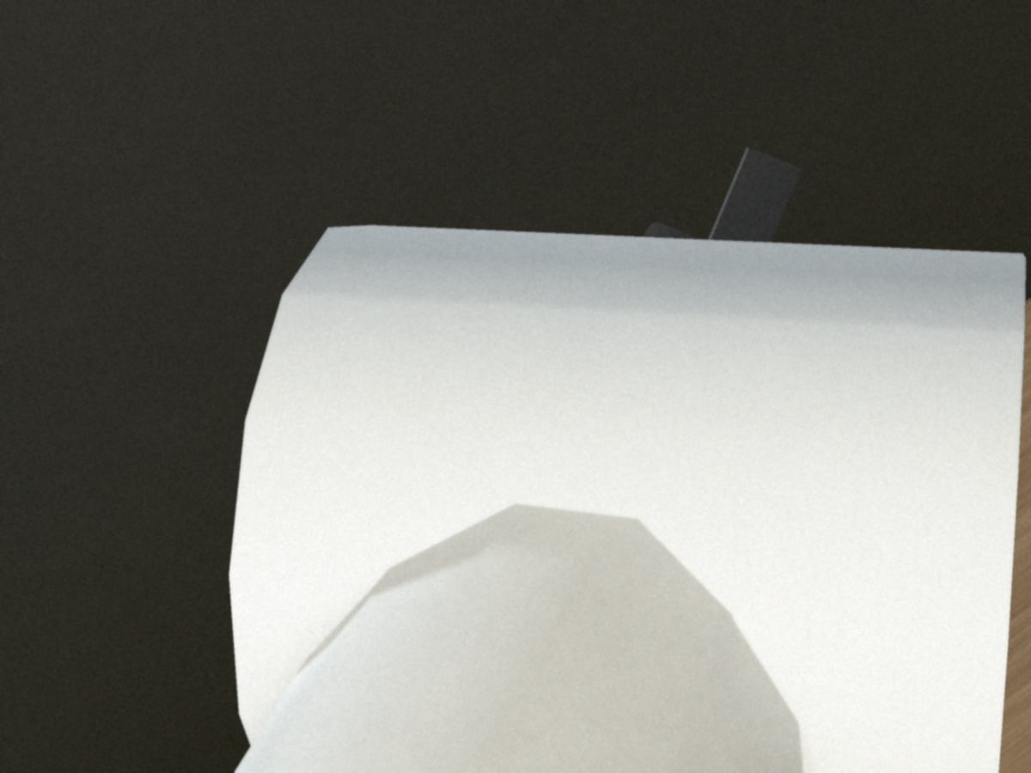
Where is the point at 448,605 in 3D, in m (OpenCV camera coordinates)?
(-0.007, 0.021, 0.186)

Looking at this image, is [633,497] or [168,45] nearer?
[633,497]

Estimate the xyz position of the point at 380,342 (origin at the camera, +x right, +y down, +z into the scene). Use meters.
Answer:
(-0.015, -0.005, 0.206)

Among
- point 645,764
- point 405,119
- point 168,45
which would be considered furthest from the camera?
point 405,119

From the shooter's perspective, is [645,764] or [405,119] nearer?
[645,764]

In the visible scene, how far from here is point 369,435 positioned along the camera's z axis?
20.0cm

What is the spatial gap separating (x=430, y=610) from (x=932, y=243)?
1128mm

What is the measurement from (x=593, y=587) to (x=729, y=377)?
0.027 m

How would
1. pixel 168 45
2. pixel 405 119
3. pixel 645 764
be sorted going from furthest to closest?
1. pixel 405 119
2. pixel 168 45
3. pixel 645 764

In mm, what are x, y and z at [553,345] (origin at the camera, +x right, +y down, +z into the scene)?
(4, -4, 202)

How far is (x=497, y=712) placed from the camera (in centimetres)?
17.5

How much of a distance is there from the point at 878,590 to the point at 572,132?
80.6 cm

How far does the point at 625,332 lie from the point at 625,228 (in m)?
0.865

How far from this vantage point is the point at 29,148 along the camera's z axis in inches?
30.89

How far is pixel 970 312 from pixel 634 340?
0.114ft

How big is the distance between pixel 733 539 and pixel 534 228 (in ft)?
2.723

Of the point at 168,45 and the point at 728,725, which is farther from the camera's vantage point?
the point at 168,45

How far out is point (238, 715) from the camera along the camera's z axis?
1.171m

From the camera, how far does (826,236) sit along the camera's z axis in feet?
3.901

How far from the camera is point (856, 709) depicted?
0.619 feet

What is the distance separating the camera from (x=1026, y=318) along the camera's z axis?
829mm

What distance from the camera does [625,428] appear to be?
19.5 cm

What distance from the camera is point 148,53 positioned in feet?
2.581
